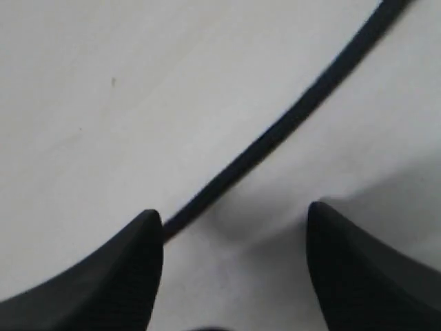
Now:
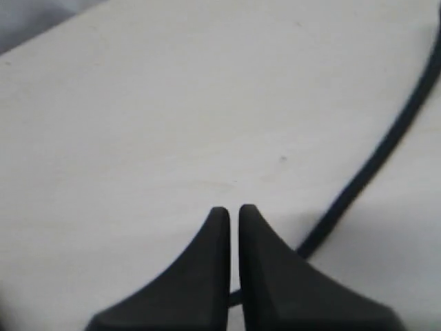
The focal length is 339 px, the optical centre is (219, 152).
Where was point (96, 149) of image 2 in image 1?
out of view
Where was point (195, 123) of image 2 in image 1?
[21, 86]
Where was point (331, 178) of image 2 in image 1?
[156, 75]
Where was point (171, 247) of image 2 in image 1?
[47, 223]
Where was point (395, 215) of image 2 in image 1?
[224, 81]
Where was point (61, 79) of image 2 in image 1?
out of view
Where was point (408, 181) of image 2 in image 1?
[222, 39]
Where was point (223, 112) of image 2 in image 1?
[41, 61]
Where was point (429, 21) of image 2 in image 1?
out of view
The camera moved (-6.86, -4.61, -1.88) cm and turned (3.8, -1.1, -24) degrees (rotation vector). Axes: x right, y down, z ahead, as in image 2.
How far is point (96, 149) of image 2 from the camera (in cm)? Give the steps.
In image 1: out of view, so can't triangulate
Depth by eye ≈ 23.9 cm
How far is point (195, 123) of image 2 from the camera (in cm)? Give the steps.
In image 1: (21, 86)
Lens distortion: small
Without the rotation = (21, 86) rotated by (-3.8, 1.1, 24) degrees = (71, 38)
Shift in x = 71 − 195 = -124 px
Pixels from centre = 71 − 219 = -148 px
Depth = (focal length × move right − pixels from centre × move ahead) / shift = (339 × (-6.86) − (-148) × (-1.88)) / (-124) = (-2325.54 − 278.24) / (-124) = -2603.78 / (-124) = 21.0 cm
